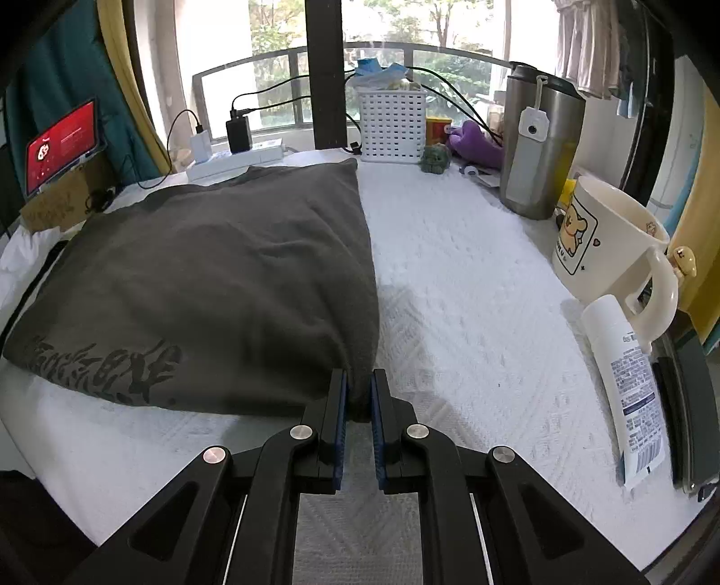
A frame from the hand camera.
Prompt: camera to the spot at pixel (363,526) distance pls
Measure in centimeters.
Response: The spot at pixel (363,526) lies at roughly 9.2 cm from the camera.

Prompt: Given the spot at pixel (452,283) and the spot at pixel (397,512), return the one closer to the camera.
Response: Weighing the spot at pixel (452,283) against the spot at pixel (397,512) for camera distance, the nearer is the spot at pixel (397,512).

Prompt: Along the viewing direction, how far away is the spot at pixel (358,93), in centimeters?
Response: The spot at pixel (358,93) has a depth from the camera of 30.0 cm.

Prompt: Estimate the real-world distance between the spot at pixel (366,359) and the spot at pixel (358,93). Measure in centimeters.
Response: Between the spot at pixel (366,359) and the spot at pixel (358,93), the distance is 36.1 cm.

Prompt: Of the spot at pixel (403,447) and the spot at pixel (366,359), which one is farther from the camera?
Response: Of the spot at pixel (366,359) and the spot at pixel (403,447), the one farther from the camera is the spot at pixel (366,359).

